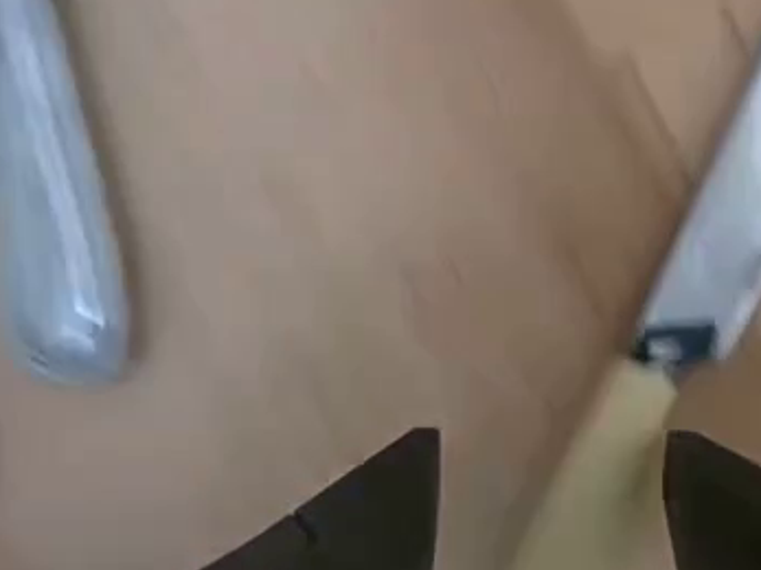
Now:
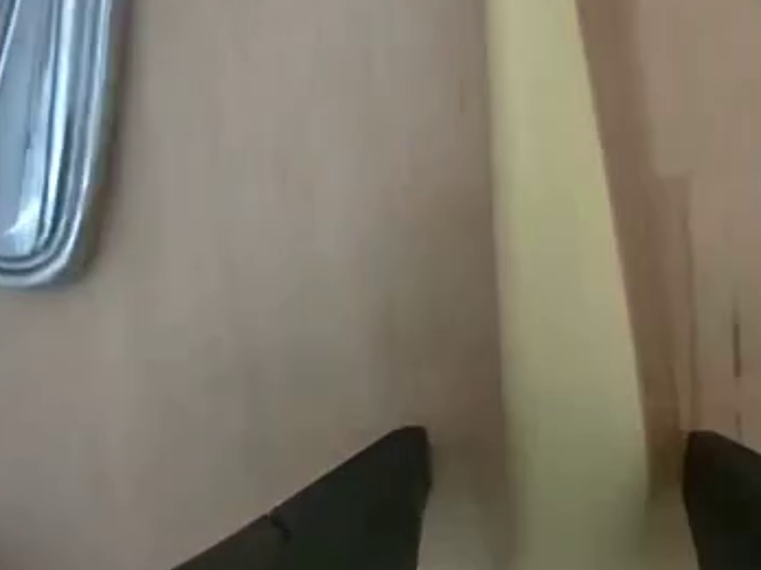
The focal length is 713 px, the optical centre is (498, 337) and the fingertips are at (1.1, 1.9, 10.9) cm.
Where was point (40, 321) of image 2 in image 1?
[116, 402]
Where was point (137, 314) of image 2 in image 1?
[195, 367]
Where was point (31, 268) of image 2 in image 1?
[97, 363]
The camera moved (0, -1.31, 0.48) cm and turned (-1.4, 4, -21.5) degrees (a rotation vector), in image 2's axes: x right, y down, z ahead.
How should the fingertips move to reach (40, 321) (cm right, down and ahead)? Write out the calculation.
Match in image 1: (116, 402)
Lens distortion: small
Without the rotation = (116, 402) rotated by (1.4, -4, 21.5) degrees = (56, 227)
Shift in y = 227 - 321 = -94 px
Pixels from centre = 227 - 337 = -110 px
Depth = (focal length * move down - pixels from centre * move ahead) / shift = (713 * (-1.31) - (-110) * 0.48) / (-94) = (-934.03 - (-52.8)) / (-94) = -881.23 / (-94) = 9.4 cm
Right of the camera = (x - centre x) * depth / focal length = (40 - 498) * 9.4 / 713 = -6.0 cm
Down from the camera = (y - centre y) * depth / focal length = (321 - 337) * 9.4 / 713 = -0.2 cm
Offset = (right, down, depth) - fingertips = (-6.0, -0.2, 9.4) - (1.1, 1.9, 10.9) = (-7.1, -2.1, -1.5) cm
Between the fingers? no
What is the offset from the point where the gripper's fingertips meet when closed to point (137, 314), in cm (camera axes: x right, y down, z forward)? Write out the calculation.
Match in image 1: (195, 367)
Lens distortion: small
Without the rotation = (195, 367) rotated by (1.4, -4, 21.5) degrees = (149, 224)
Shift in y = 224 - 314 = -90 px
Pixels from centre = 224 - 337 = -113 px
Depth = (focal length * move down - pixels from centre * move ahead) / shift = (713 * (-1.31) - (-113) * 0.48) / (-90) = (-934.03 - (-54.24)) / (-90) = -879.79 / (-90) = 9.8 cm
Right of the camera = (x - centre x) * depth / focal length = (137 - 498) * 9.8 / 713 = -5.0 cm
Down from the camera = (y - centre y) * depth / focal length = (314 - 337) * 9.8 / 713 = -0.3 cm
Offset = (right, down, depth) - fingertips = (-5.0, -0.3, 9.8) - (1.1, 1.9, 10.9) = (-6.1, -2.2, -1.1) cm
Between the fingers? no
